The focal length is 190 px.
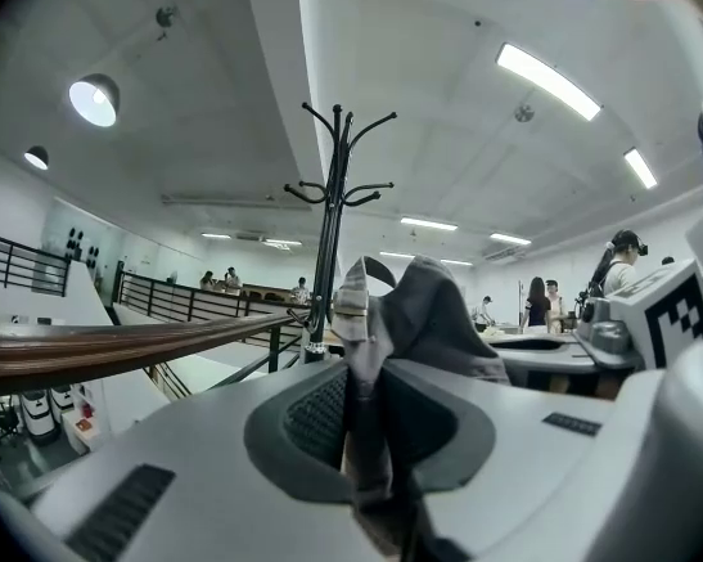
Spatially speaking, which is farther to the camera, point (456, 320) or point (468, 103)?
point (468, 103)

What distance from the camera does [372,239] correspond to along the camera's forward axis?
5.387 meters

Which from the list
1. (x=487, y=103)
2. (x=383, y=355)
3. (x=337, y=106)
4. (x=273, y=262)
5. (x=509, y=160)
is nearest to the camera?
(x=383, y=355)

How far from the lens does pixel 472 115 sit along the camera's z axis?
179.0 cm

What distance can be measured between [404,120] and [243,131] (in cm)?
247.8

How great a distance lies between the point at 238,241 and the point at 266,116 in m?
4.102

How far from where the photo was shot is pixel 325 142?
1.350 m

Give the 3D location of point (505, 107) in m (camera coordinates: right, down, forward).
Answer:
(1.975, -2.207, 1.497)

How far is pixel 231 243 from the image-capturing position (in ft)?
17.510

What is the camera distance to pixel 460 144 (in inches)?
92.33

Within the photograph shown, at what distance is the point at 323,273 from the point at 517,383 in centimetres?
43.4

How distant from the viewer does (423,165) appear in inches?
116.36

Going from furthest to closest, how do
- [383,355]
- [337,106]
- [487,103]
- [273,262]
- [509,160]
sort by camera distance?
[273,262] > [509,160] > [487,103] > [337,106] > [383,355]

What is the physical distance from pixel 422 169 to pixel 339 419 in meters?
3.847

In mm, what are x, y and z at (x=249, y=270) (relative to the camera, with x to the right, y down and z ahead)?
(-2894, -262, 5221)

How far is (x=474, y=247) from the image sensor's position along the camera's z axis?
5.152 metres

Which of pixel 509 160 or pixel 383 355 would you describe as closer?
pixel 383 355

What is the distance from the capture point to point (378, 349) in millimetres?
106

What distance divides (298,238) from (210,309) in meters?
2.973

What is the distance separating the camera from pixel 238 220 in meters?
5.171

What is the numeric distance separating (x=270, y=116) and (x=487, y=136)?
10.528ft

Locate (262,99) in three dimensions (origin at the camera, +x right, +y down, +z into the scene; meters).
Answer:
(-1.214, -2.359, 1.833)
